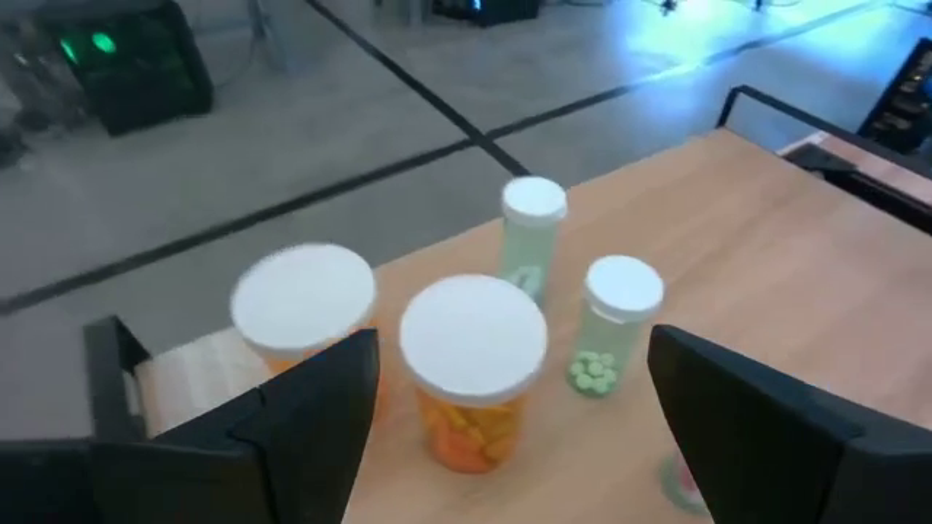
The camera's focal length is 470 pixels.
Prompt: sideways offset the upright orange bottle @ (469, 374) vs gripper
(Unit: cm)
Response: 1.1 to the left

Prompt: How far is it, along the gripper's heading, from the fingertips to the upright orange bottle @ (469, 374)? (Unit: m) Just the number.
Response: 0.018

